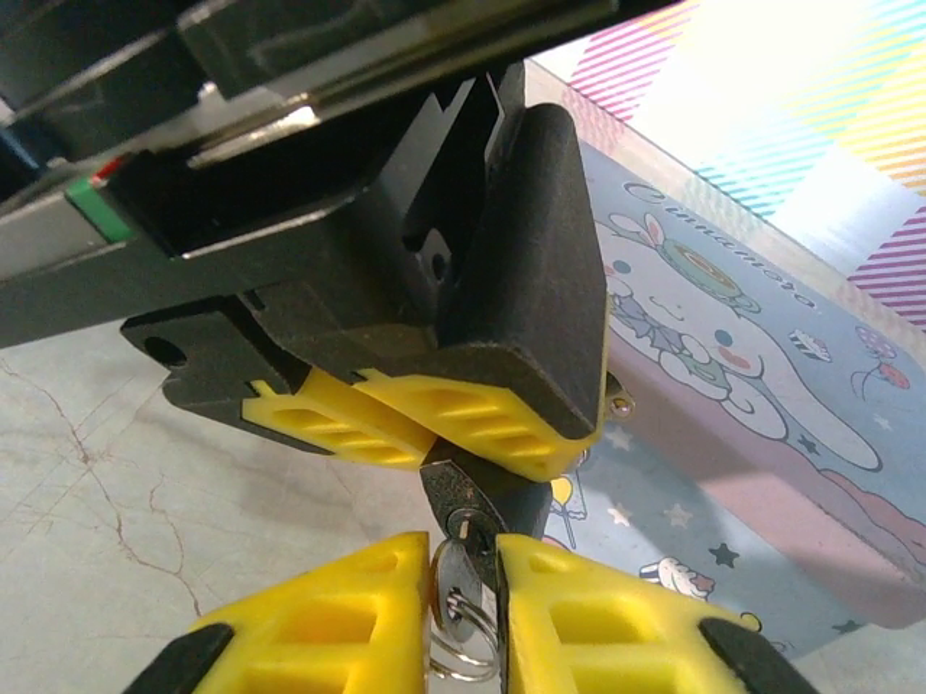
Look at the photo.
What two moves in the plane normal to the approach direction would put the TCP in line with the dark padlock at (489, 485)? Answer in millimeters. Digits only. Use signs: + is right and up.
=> [5, 4]
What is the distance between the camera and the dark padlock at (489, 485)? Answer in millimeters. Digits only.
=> 104
